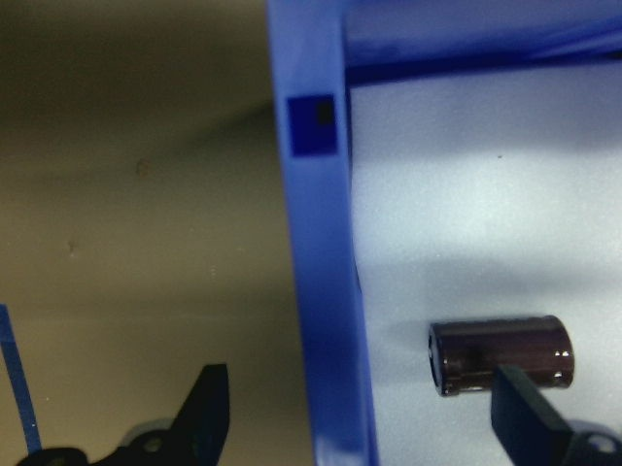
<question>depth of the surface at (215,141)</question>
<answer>21.2 cm</answer>
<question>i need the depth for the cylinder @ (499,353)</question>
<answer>17.7 cm</answer>
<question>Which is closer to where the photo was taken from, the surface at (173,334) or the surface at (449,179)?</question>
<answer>The surface at (449,179)</answer>
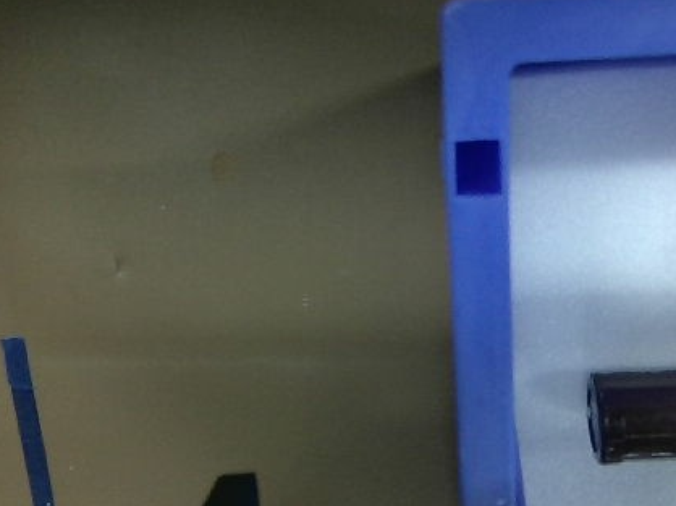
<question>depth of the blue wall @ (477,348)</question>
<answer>14.0 cm</answer>
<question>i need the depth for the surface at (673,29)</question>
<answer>11.9 cm</answer>
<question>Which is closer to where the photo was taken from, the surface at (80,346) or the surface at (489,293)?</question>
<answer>The surface at (489,293)</answer>
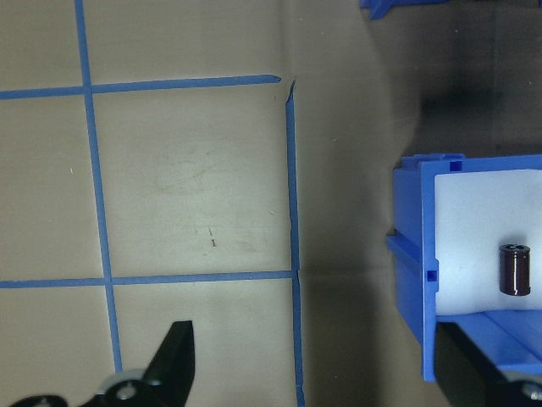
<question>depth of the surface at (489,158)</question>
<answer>33.8 cm</answer>
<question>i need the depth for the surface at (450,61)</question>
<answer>45.0 cm</answer>
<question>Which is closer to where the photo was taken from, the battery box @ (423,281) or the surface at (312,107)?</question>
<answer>The battery box @ (423,281)</answer>
